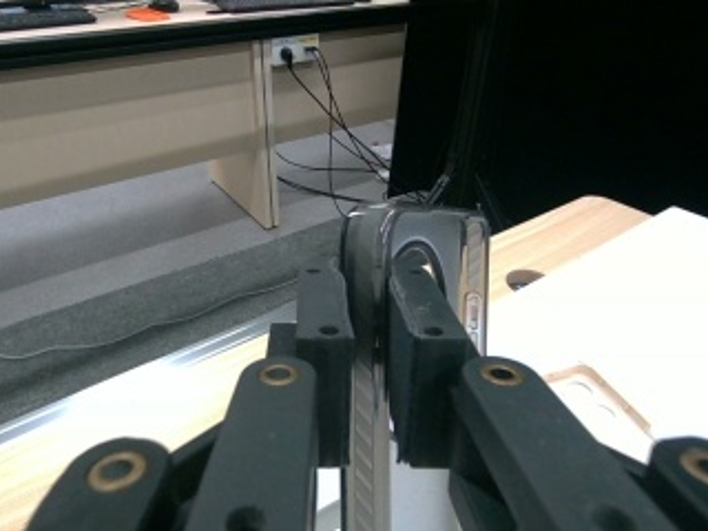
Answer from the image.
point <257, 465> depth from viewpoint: 5 centimeters.
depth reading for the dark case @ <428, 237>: 12 centimeters.
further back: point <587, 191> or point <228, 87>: Point <228, 87>.
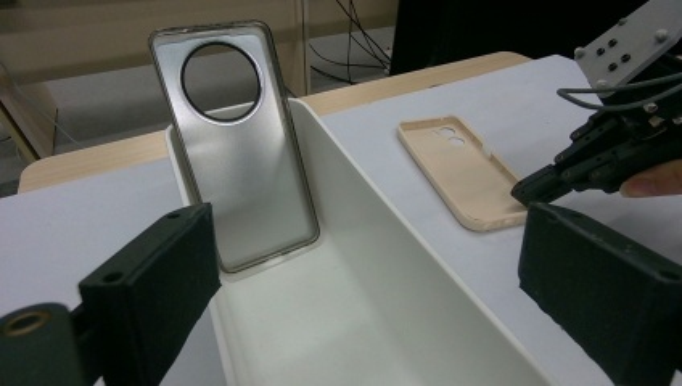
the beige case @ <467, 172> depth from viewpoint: 35 centimeters.
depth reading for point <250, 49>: 24 centimeters.
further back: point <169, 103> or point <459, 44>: Point <459, 44>.
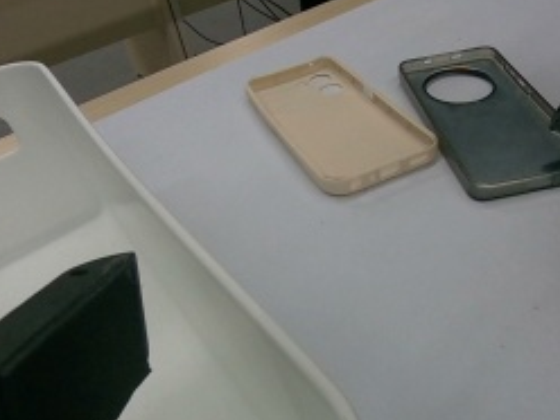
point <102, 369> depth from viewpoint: 8 centimeters.
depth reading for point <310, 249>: 26 centimeters.
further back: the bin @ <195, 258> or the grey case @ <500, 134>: The grey case.
